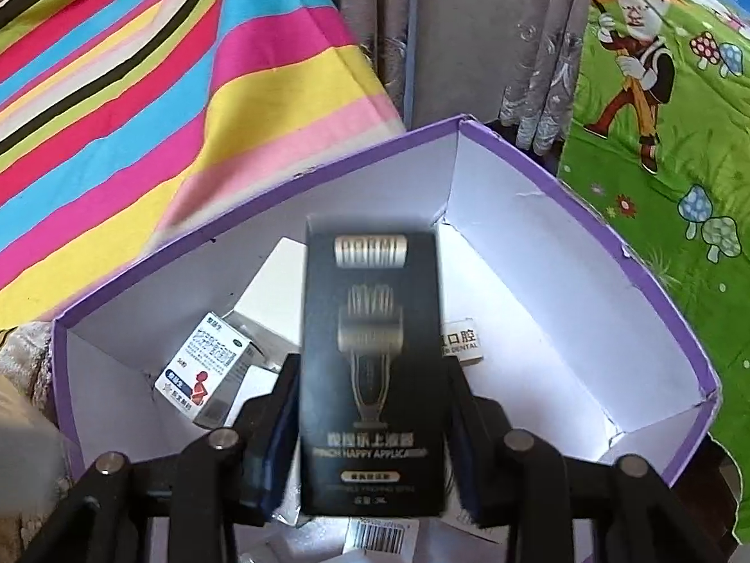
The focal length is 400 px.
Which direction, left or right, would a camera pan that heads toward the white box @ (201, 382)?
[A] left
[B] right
[A] left
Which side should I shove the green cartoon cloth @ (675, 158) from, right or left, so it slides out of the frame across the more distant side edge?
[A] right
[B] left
[A] right
